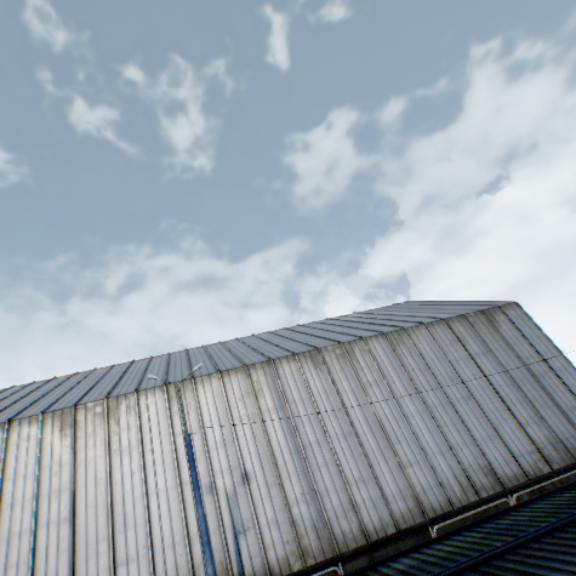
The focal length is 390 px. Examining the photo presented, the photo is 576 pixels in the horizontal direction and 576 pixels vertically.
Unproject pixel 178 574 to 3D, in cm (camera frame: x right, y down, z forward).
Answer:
(-429, 1130, 1479)

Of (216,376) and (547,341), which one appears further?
(547,341)

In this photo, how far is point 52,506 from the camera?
1591cm

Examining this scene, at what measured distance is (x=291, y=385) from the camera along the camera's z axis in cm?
2075

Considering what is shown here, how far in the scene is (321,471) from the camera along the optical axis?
1791 cm

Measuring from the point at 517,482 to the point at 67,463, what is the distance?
21.0 meters

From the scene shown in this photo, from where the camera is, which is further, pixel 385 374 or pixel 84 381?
pixel 84 381

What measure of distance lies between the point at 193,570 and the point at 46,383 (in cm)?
1923

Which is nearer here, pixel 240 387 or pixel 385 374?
pixel 240 387

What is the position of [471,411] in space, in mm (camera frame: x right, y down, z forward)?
(9771, 6732, 20693)

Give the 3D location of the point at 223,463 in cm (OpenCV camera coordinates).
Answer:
(-300, 825, 1770)

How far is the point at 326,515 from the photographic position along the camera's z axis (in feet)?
54.7

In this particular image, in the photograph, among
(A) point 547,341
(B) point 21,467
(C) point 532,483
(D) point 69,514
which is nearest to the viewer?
(D) point 69,514

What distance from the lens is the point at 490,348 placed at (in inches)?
931

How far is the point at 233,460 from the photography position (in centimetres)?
1785

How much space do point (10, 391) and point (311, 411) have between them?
22446 millimetres

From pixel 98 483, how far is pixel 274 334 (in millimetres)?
17863

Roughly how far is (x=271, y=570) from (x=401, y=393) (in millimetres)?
10603

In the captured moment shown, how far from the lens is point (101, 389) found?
71.2 ft

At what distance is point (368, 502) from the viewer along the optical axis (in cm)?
1719

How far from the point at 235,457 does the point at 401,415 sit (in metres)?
8.80

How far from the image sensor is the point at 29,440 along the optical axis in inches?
691

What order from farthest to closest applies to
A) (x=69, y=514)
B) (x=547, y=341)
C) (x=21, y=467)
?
(x=547, y=341) > (x=21, y=467) > (x=69, y=514)
